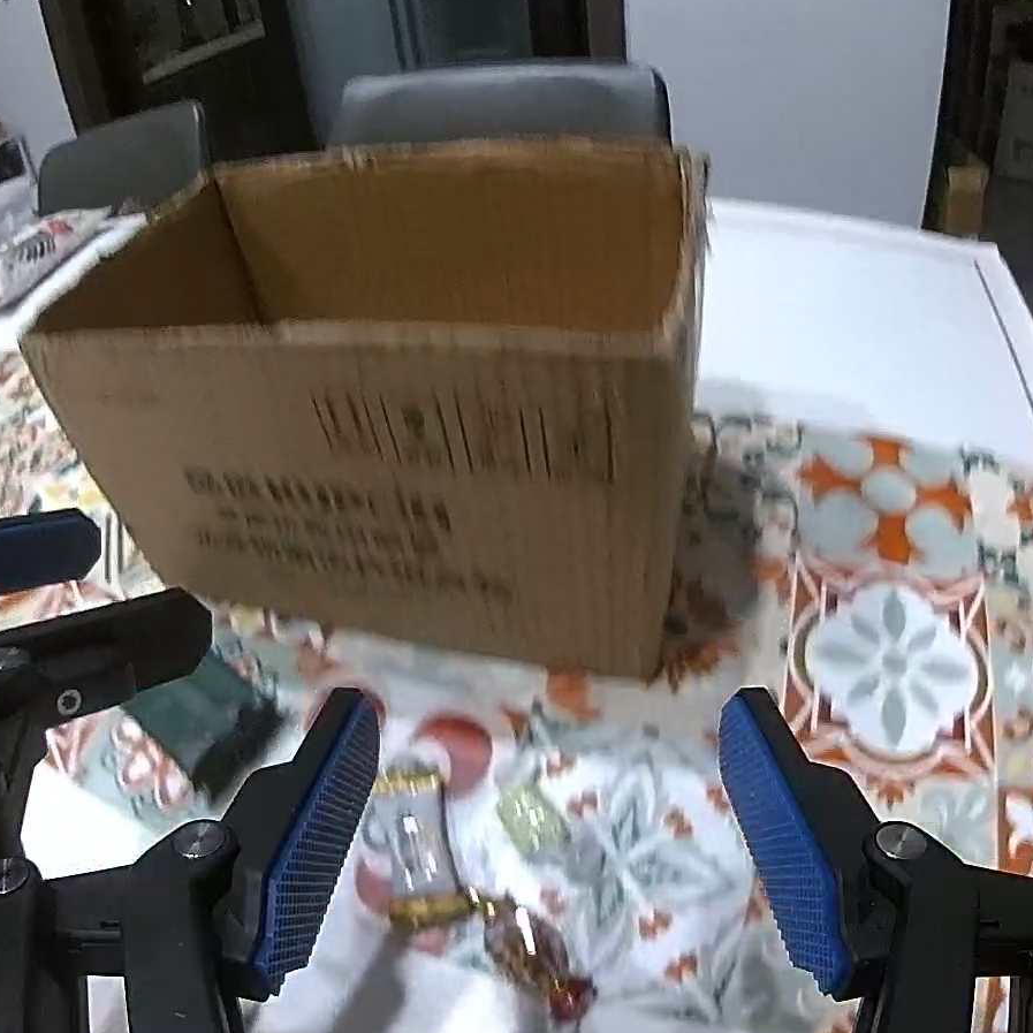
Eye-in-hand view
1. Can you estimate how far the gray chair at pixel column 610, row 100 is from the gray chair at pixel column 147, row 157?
approximately 659 millimetres
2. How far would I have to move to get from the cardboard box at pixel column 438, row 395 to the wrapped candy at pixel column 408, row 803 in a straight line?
approximately 148 millimetres
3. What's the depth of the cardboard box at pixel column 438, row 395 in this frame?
approximately 172 millimetres
